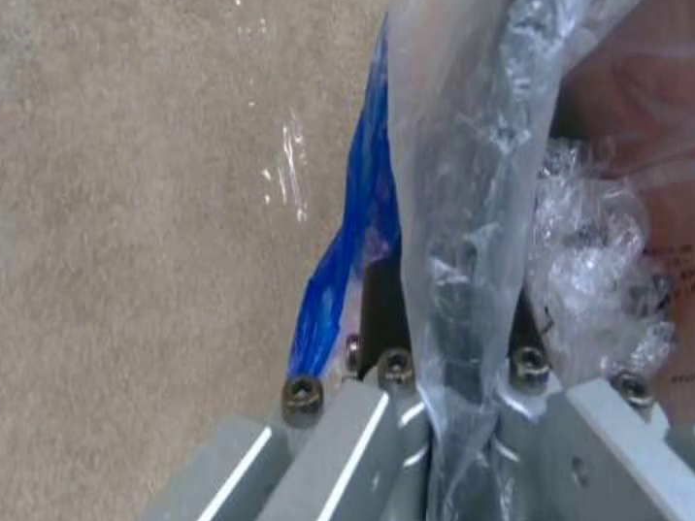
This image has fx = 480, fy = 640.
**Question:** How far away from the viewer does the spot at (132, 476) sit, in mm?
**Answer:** 364 millimeters

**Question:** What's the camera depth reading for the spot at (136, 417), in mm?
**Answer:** 370 millimeters

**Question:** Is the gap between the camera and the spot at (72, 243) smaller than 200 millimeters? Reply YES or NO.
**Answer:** NO

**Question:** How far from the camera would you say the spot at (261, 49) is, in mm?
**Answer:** 407 millimeters

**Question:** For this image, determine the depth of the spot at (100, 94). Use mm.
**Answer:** 383 millimeters

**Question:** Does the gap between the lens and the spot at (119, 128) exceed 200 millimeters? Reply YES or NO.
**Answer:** YES

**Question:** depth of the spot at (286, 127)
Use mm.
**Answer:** 407 millimeters

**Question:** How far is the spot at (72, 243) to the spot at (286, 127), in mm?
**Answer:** 176 millimeters

